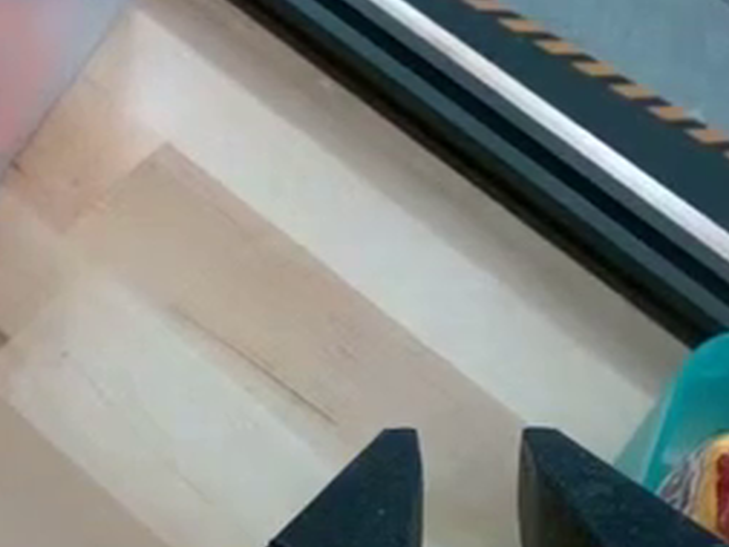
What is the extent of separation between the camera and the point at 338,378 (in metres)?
0.260

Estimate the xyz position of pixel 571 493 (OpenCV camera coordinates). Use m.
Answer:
(0.019, 0.021, 0.087)

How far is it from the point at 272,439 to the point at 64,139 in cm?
11.1

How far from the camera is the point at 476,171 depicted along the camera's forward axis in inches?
11.40

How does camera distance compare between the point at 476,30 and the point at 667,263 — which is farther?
the point at 476,30

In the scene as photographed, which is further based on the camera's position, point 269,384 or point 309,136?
point 309,136

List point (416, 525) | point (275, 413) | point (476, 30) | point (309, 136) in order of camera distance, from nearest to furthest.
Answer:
point (416, 525) < point (275, 413) < point (309, 136) < point (476, 30)

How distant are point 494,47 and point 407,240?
113.9 centimetres

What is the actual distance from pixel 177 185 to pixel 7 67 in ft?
0.187

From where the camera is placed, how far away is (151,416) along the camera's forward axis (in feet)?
0.820

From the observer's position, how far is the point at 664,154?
130.7 centimetres

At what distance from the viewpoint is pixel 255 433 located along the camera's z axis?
0.822 feet

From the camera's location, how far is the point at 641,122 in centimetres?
132.9

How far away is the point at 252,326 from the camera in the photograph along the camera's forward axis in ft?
0.867

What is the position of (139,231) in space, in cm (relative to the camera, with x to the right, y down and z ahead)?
(-6.4, -1.2, 27.4)

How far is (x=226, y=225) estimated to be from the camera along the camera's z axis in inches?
10.94

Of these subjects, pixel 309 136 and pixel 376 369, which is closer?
pixel 376 369

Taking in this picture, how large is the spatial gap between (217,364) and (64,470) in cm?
4.8

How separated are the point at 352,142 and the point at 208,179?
1.81 inches

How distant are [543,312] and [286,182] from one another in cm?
8.6

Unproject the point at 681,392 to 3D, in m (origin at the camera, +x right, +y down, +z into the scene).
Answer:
(0.071, 0.027, 0.206)

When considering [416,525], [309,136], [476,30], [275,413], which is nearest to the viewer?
[416,525]

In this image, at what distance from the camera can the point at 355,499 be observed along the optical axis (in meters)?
0.084
